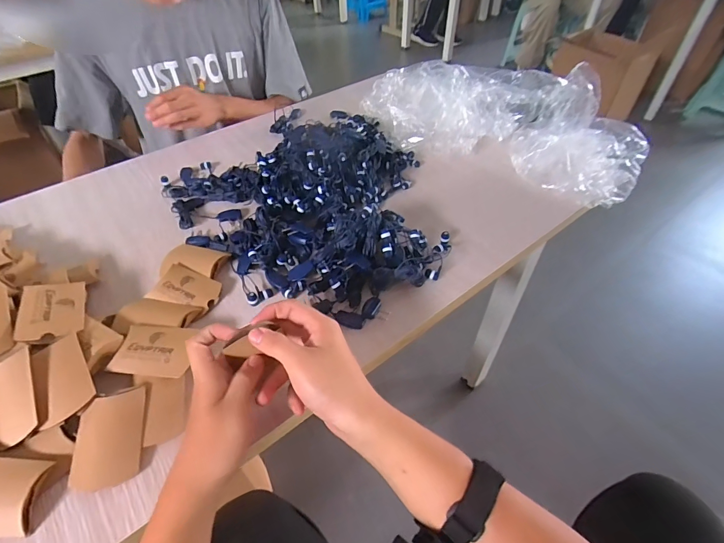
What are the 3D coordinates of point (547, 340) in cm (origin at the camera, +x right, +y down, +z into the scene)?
(65.4, 24.3, 136.6)

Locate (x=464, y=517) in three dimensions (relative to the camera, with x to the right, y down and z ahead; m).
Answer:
(0.078, 0.188, 0.295)

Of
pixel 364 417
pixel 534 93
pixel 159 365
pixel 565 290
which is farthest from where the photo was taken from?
pixel 565 290

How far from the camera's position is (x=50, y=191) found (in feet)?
2.117

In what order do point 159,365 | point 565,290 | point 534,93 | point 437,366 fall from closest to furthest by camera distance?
point 159,365 → point 534,93 → point 437,366 → point 565,290

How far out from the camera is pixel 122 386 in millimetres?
394

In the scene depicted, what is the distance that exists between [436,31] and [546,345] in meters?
2.082

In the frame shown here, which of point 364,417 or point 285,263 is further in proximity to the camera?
point 285,263

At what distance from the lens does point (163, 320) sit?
1.426 feet

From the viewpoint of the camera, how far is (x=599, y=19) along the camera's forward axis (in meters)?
1.767

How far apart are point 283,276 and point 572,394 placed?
0.992m

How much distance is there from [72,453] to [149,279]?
0.216 meters

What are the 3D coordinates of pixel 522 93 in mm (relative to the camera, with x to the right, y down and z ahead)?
(269, -297, 648)

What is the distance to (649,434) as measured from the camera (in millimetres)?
1023

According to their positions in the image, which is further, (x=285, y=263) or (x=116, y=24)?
(x=116, y=24)

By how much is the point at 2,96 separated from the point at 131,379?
1.830 meters

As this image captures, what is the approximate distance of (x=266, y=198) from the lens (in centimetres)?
59.3

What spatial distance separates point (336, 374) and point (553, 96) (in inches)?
21.84

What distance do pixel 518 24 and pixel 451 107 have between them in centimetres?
176.0

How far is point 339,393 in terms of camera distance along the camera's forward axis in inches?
12.41

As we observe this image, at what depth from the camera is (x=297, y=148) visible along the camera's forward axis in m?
0.591

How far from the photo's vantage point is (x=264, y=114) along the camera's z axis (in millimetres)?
758

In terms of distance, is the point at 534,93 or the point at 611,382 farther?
the point at 611,382
